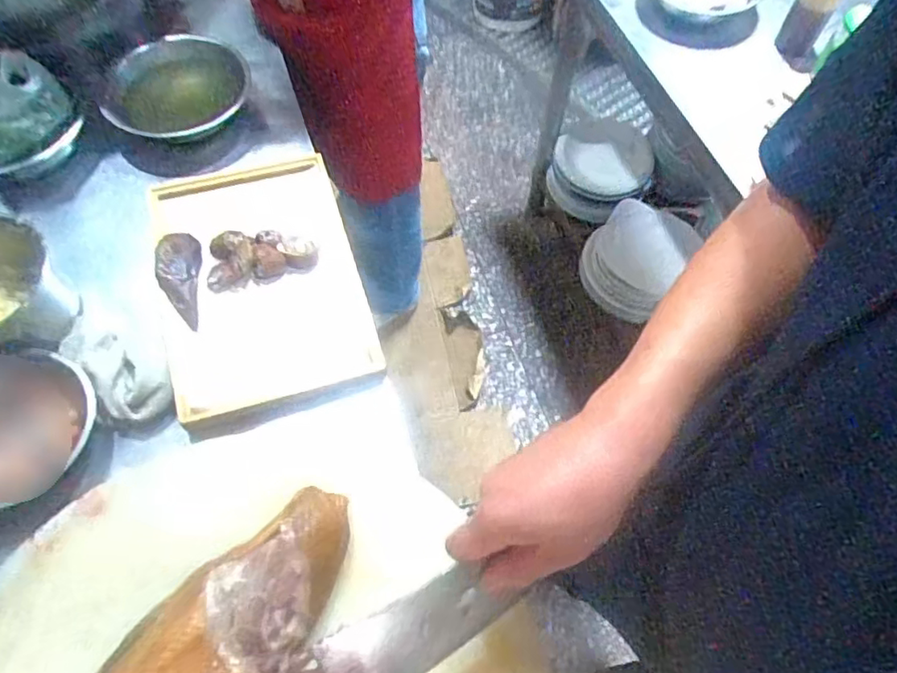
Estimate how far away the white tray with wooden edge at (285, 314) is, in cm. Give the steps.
Endpoints: (224, 172), (284, 400)
True size ≈ 28.7 cm
Apparent size = √((284 - 224)² + (400 - 172)²) = 236 px
Focal length ≈ 610 px
Depth = focal length × true size / apparent size = 610 × 28.7 / 236 = 74.2 cm
